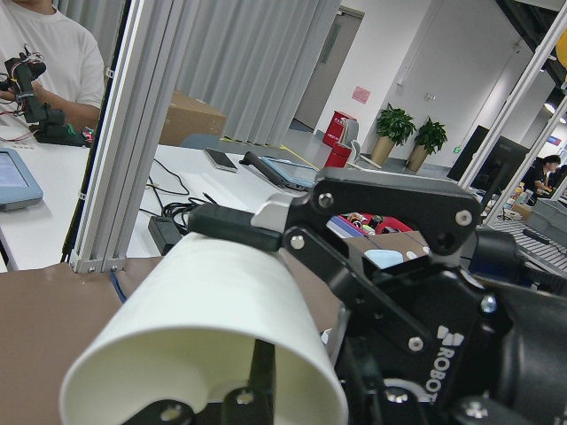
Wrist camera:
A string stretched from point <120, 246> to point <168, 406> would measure 50 cm.
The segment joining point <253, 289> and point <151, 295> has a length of 3 cm.
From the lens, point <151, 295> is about 12 cm away.
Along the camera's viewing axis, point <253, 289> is 13 cm out.
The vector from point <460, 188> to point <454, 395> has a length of 8 cm.
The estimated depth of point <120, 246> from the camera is 56 cm.
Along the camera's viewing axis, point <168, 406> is 10 cm out.
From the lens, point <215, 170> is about 134 cm away.
